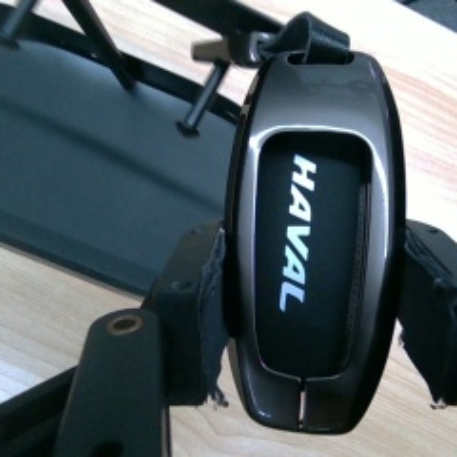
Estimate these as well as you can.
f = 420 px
Q: If only the left half of the picture were blacked out, would the black HAVAL key fob be mostly blacked out too?
A) no
B) yes
A: A
Q: To centre the black HAVAL key fob in the photo, should the camera be panned left or right?
A) left
B) right
A: B
Q: Suppose the image is cut in two down the middle and only the left piece is saved. Is the part of the dark tray at x=40, y=157 in the saved piece?
A) no
B) yes
A: B
